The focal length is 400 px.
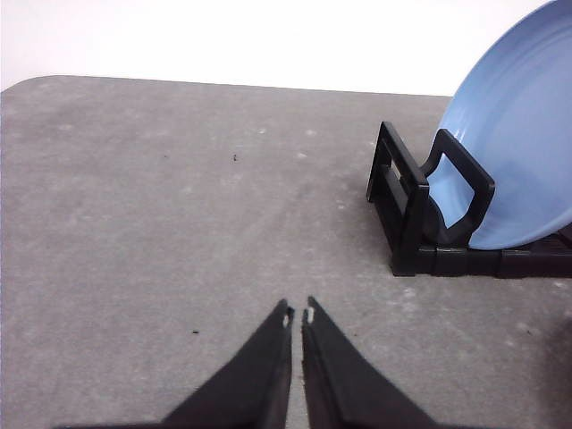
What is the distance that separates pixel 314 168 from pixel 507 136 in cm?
19.3

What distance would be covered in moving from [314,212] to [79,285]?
199 millimetres

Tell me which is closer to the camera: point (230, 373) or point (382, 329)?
point (230, 373)

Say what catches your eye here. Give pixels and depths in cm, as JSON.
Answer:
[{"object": "glossy blue round plate", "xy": [518, 142], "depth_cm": 33.9}, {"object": "black plastic dish rack", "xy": [415, 214], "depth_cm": 28.4}]

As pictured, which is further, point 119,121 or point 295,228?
point 119,121

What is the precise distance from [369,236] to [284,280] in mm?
95

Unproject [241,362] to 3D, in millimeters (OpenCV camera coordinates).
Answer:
(-12, 32, 88)

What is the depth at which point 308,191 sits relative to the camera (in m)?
0.411

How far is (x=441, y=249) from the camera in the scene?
12.10 inches

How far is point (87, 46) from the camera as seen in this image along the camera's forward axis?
65.7 centimetres

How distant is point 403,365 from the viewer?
0.798 ft

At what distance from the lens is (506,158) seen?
1.132 feet

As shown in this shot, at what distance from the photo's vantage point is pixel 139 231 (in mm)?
336

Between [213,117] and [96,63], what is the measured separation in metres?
0.265

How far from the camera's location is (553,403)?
0.229 m

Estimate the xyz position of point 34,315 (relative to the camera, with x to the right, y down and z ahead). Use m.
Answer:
(-0.165, 0.063, 0.256)

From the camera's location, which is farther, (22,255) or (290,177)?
(290,177)

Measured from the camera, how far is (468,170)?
310 millimetres
